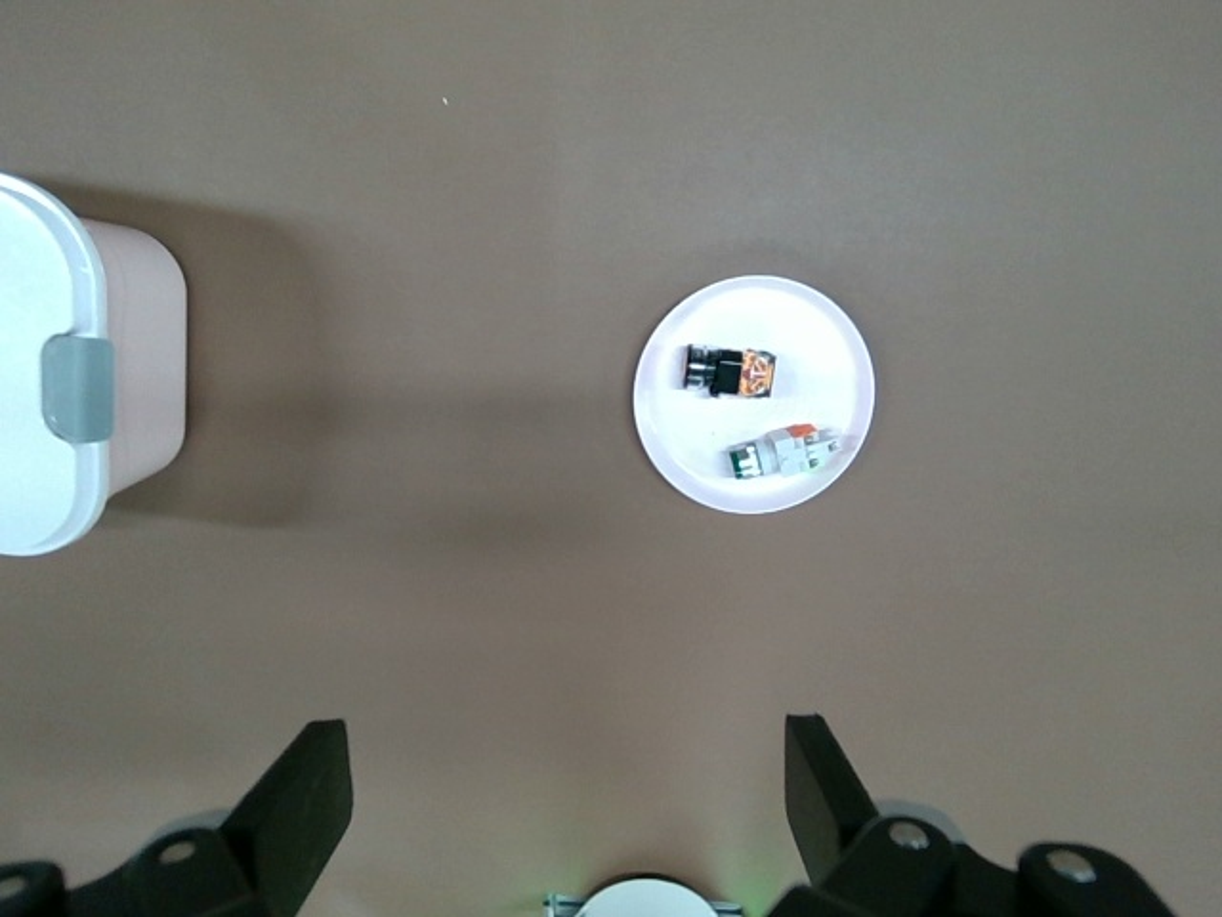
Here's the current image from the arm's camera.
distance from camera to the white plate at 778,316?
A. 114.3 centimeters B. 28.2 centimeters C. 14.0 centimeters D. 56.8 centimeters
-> D.
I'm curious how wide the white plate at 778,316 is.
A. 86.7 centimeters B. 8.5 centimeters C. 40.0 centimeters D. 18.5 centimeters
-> D.
